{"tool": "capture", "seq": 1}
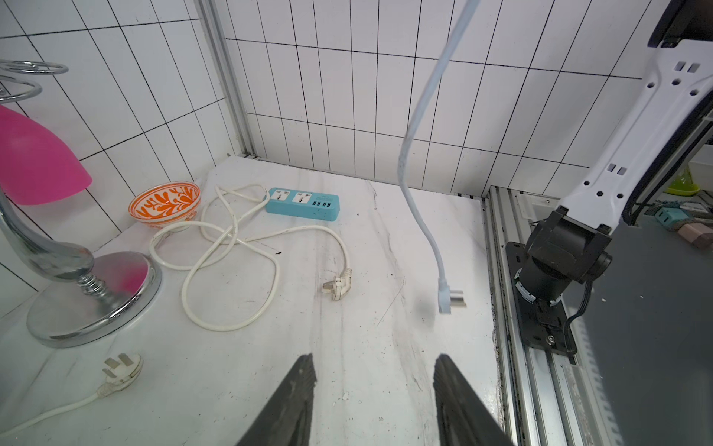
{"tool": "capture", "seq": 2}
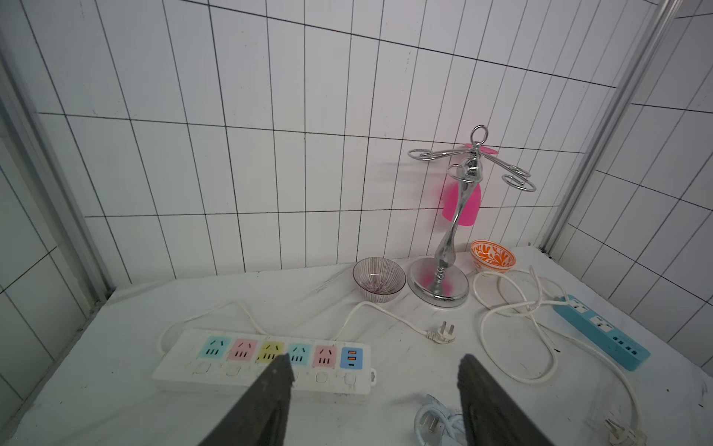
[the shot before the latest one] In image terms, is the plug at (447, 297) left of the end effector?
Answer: no
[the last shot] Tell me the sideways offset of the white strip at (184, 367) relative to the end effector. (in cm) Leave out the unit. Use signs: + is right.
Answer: -25.2
